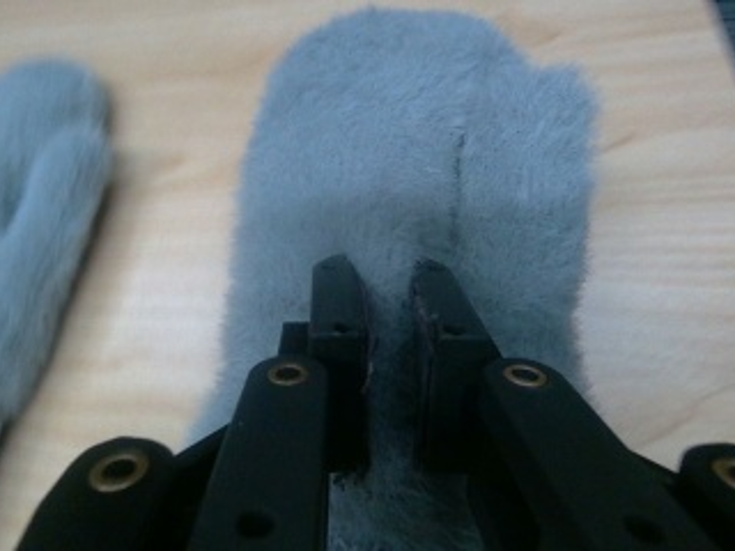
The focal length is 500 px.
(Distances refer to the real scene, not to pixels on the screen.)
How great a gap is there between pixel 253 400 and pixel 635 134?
0.190 metres

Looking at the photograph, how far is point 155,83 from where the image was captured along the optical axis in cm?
24.4

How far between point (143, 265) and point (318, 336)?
141 millimetres

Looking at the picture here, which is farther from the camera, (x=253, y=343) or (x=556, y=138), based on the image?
(x=556, y=138)

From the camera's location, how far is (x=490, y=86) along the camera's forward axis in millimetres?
142

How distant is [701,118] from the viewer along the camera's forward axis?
19.8 cm

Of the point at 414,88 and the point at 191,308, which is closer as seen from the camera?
the point at 414,88

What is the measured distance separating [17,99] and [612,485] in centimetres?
25.7

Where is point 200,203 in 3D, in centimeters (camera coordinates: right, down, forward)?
(-7.0, -3.0, 20.4)

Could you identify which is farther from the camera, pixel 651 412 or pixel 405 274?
pixel 651 412

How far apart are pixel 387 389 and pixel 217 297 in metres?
0.108

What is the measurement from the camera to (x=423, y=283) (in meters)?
0.096

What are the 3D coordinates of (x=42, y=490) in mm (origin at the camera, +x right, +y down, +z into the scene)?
(-107, 71, 155)

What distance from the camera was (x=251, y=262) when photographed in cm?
12.4

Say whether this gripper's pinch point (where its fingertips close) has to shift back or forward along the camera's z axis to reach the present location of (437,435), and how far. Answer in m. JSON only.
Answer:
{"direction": "back", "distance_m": 0.035}

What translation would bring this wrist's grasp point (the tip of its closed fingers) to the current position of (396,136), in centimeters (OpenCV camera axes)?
(0.8, -4.3, 2.0)

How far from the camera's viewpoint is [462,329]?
0.261 feet

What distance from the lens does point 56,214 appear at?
180 mm

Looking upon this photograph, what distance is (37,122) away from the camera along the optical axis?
0.656ft

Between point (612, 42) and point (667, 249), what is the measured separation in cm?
10.3

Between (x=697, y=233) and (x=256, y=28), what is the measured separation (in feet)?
0.717

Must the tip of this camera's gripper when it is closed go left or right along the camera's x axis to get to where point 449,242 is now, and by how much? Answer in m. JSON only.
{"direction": "right", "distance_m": 0.019}

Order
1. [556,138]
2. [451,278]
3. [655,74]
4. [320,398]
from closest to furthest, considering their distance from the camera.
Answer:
[320,398], [451,278], [556,138], [655,74]

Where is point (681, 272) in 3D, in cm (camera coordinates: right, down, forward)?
(10.1, -0.1, 17.0)

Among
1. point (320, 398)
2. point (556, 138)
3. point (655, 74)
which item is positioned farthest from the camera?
point (655, 74)

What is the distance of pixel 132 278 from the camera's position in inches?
7.47

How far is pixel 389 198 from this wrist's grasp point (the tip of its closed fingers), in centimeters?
2.9
